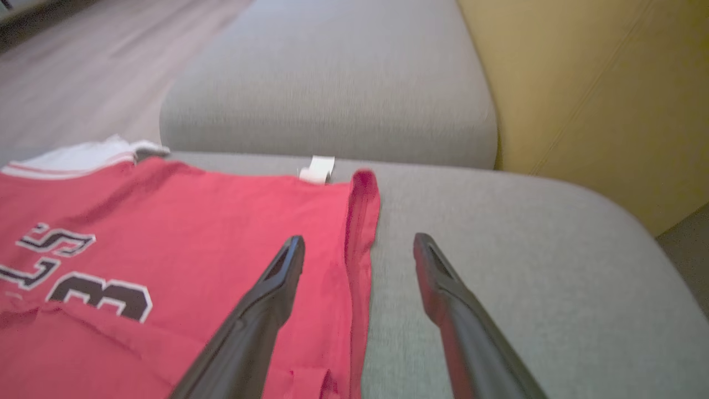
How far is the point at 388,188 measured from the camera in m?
0.267

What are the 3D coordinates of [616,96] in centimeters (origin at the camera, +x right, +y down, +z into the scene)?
(27.9, -13.5, 27.9)

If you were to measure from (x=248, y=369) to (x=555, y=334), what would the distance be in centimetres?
20.3

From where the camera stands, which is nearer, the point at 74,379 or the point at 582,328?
the point at 74,379

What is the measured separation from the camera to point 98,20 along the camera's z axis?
1.612 metres

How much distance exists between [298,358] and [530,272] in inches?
7.11

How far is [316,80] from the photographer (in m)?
0.412

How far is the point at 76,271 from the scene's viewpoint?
193 millimetres

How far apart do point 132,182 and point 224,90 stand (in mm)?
238

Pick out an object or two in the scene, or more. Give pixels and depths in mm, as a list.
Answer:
- jersey [194, 233]: 219 mm

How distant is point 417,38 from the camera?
1.644 ft

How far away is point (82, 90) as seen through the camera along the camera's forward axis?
110.2cm

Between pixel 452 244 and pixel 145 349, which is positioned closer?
pixel 145 349

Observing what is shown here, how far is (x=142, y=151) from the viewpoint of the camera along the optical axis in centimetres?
29.7

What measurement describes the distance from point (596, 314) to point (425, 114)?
0.304 m

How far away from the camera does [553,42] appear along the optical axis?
324 mm

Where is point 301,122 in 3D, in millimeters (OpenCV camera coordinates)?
(-78, -143, 393)

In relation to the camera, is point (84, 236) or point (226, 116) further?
point (226, 116)
